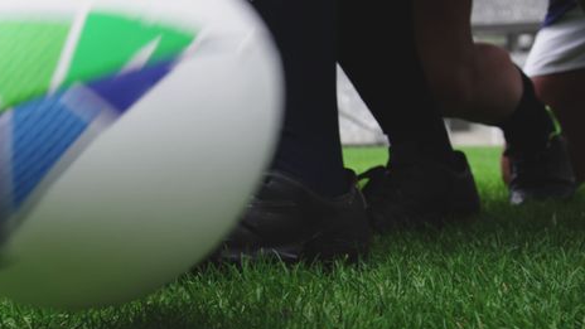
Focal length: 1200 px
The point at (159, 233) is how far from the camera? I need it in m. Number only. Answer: 1.420
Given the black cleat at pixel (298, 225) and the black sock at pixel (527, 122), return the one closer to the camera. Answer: black cleat
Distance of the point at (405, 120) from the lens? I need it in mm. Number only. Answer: 2281
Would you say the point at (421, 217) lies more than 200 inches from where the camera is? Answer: no
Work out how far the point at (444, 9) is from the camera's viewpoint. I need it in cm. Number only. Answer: 244.5
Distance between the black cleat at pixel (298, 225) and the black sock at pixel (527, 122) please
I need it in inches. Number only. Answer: 42.3
